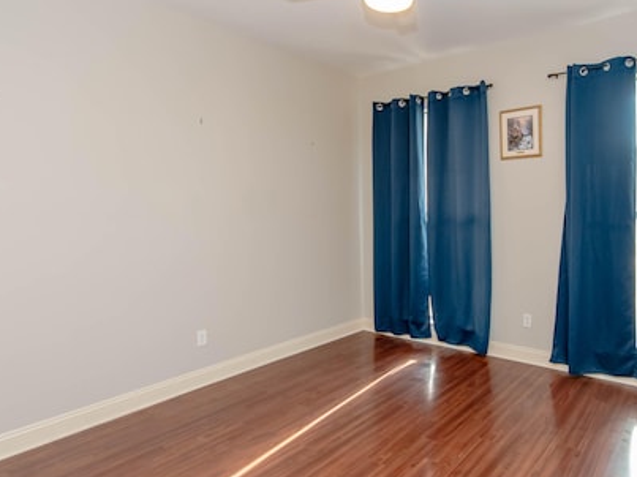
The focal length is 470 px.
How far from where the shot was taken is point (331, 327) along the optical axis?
15.5 feet

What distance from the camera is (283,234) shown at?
4219 mm

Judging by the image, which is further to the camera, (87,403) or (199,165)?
(199,165)

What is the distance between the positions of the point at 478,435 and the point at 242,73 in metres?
3.13

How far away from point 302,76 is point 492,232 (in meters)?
2.27

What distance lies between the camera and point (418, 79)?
4520mm

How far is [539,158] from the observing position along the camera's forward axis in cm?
378

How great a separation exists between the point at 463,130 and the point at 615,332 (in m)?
2.05

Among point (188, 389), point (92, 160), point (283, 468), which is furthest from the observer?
point (188, 389)

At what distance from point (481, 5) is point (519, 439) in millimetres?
2802

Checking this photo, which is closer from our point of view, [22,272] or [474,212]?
[22,272]

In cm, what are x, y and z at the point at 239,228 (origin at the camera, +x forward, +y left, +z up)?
(384, 64, 9)

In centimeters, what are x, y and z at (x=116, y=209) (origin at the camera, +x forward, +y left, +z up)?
(308, 130, 19)

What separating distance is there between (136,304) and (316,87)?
261 cm

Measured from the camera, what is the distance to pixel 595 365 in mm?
3477

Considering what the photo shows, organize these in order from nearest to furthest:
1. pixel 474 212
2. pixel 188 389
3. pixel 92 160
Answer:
1. pixel 92 160
2. pixel 188 389
3. pixel 474 212

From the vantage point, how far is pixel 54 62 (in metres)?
2.77

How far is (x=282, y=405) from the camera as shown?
322 centimetres

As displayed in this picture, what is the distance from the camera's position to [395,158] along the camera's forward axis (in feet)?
15.3

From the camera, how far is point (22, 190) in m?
2.68

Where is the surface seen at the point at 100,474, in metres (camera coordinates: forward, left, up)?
(2.46, 1.10, -1.19)

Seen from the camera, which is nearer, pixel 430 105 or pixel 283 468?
pixel 283 468

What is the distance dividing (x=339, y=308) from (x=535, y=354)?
189 cm
